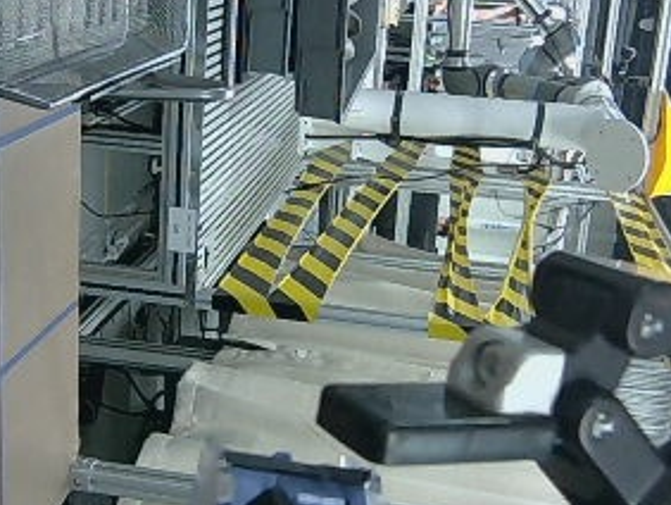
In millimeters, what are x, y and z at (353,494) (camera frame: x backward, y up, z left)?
(-192, -42, -3)

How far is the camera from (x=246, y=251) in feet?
7.19

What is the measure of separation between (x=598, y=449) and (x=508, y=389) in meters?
0.02

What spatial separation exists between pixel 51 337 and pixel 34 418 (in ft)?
0.30

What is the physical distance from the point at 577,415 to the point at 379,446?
0.135 ft

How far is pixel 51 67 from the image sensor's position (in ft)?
2.39

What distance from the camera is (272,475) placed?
198mm

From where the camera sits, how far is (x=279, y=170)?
2.52 meters

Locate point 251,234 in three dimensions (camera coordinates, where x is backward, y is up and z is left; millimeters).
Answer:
(-2317, 38, 178)

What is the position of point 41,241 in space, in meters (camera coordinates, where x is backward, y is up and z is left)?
(-1.195, 0.012, 0.323)

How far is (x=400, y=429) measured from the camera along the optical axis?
0.603ft

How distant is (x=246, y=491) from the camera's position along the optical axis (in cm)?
19.4

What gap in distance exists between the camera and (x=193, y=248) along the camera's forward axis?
1.94 m

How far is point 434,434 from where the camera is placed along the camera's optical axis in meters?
0.19

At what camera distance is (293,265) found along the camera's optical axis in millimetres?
2177
